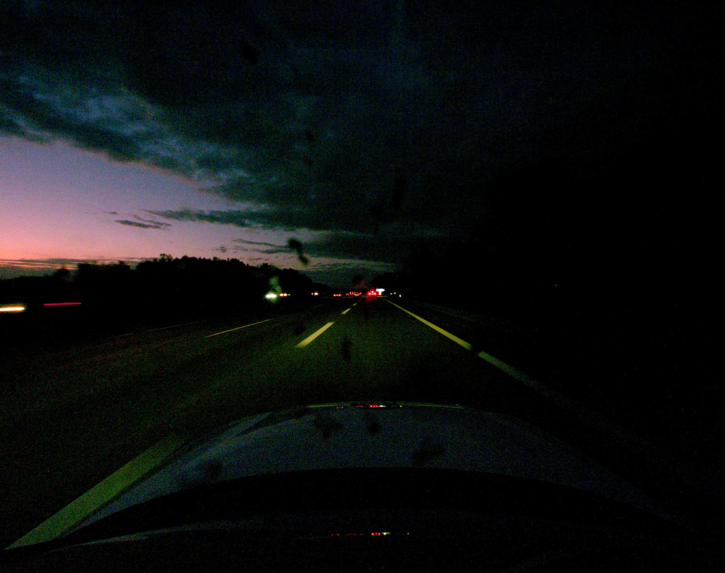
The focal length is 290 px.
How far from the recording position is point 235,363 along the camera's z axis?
651 cm

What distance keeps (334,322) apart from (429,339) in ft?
21.7

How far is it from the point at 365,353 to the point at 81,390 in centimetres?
516

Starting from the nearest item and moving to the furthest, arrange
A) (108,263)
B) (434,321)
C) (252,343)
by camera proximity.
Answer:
1. (252,343)
2. (434,321)
3. (108,263)

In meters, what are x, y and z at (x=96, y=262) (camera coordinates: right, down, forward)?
(-67.55, -5.93, 75.88)

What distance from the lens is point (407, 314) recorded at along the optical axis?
726 inches

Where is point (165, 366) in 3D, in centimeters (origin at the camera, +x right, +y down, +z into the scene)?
(-414, 166, 621)

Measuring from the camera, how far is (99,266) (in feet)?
241

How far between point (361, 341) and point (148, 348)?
241 inches

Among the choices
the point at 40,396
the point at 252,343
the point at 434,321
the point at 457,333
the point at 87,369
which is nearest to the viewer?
the point at 40,396

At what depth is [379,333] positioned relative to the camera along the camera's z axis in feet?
33.6

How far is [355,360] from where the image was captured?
6.38 metres

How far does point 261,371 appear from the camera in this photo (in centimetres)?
568

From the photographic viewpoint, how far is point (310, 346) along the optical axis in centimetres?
811

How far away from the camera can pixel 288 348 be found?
7960 mm

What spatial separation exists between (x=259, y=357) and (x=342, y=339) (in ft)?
9.33

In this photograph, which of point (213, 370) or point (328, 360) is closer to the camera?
point (213, 370)

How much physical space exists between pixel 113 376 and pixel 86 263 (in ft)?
307

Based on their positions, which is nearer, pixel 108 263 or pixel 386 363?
pixel 386 363

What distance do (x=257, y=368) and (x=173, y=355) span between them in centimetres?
296

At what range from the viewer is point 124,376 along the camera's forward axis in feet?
18.3

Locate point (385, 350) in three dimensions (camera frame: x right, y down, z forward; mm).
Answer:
(601, 1609, 7334)

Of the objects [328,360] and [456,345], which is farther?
[456,345]
